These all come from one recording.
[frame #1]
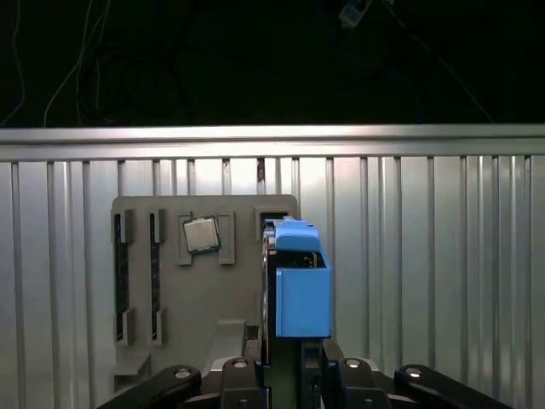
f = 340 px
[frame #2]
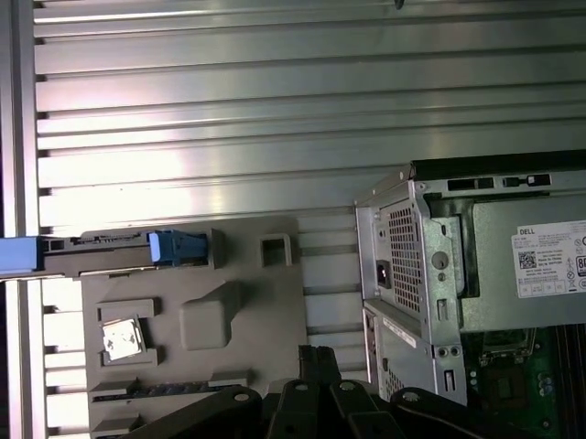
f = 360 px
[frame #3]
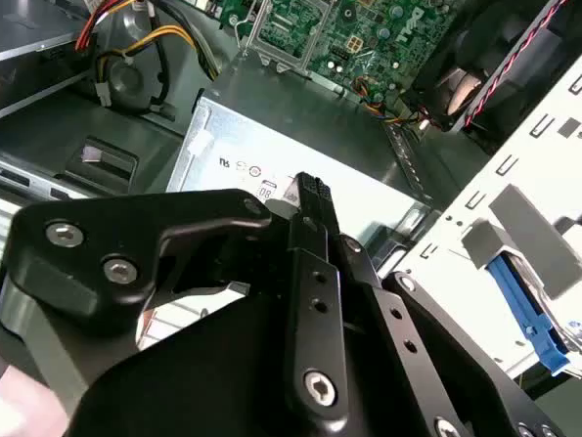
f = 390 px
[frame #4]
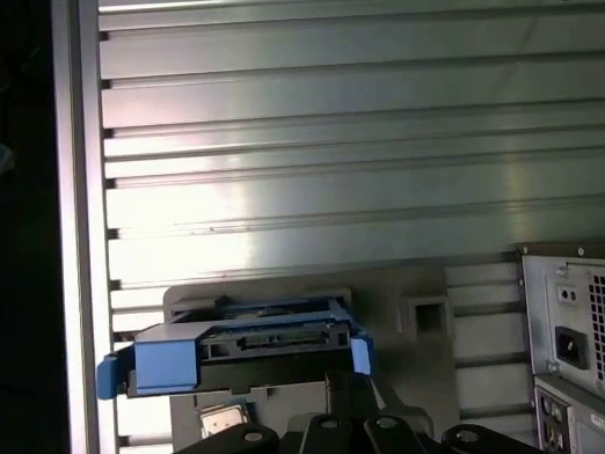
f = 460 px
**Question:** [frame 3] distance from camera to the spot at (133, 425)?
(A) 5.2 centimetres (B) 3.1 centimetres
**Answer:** (A)

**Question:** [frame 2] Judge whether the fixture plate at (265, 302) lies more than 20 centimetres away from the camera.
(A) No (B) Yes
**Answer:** (B)

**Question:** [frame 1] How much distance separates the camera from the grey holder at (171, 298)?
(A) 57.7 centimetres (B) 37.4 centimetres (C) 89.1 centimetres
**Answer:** (B)

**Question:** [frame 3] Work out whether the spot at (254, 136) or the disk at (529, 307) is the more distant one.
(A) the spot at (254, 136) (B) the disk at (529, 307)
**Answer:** (B)

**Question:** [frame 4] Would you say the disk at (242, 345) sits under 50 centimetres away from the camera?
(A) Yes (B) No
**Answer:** (A)

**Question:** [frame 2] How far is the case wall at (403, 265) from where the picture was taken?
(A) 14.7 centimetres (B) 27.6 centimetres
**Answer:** (B)

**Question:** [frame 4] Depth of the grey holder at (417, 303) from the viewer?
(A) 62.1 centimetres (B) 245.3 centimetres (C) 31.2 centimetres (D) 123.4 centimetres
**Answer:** (C)

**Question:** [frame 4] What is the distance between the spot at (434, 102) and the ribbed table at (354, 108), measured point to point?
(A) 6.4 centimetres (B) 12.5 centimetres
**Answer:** (A)

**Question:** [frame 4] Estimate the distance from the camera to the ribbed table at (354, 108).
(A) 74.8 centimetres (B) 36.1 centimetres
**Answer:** (B)

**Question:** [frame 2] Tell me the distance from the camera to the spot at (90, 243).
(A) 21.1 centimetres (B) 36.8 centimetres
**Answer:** (A)

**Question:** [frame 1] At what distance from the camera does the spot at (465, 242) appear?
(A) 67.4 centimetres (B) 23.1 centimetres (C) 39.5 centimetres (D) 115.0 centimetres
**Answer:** (C)

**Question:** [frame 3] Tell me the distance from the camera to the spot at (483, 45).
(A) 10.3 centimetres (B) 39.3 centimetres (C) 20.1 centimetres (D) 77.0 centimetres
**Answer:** (C)

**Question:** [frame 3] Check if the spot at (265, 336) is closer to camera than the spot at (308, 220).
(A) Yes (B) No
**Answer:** (A)

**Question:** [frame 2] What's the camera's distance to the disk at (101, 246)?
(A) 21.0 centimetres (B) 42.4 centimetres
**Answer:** (A)

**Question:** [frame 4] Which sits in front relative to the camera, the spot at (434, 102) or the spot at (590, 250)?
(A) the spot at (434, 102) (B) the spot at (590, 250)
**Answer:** (B)

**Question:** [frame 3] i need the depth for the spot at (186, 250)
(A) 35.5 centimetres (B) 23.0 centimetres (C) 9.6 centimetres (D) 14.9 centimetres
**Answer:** (C)

